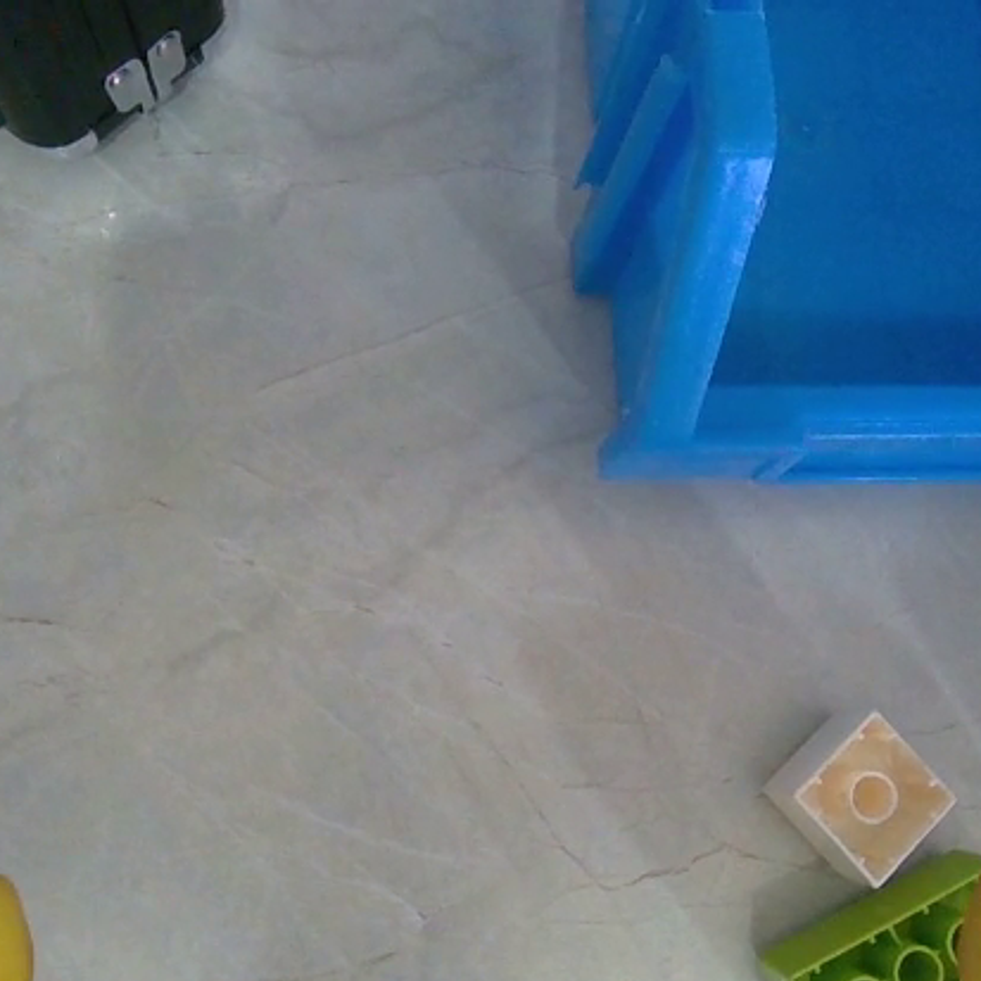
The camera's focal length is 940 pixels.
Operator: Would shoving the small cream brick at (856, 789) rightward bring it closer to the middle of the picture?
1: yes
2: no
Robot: 2
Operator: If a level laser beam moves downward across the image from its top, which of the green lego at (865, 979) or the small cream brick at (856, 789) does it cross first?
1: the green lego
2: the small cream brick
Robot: 2
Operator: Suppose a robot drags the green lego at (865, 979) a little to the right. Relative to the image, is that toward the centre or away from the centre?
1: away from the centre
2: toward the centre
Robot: 1
